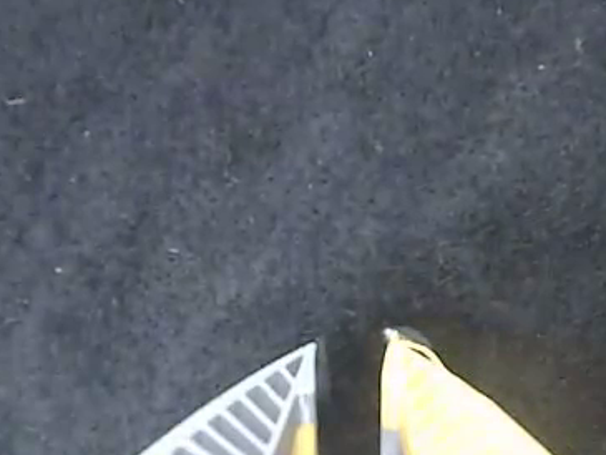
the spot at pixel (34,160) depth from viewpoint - 13.1 centimeters
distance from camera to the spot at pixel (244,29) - 12.6 centimeters
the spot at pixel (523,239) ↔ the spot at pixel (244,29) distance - 5.8 centimeters
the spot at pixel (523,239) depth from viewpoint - 12.6 centimeters
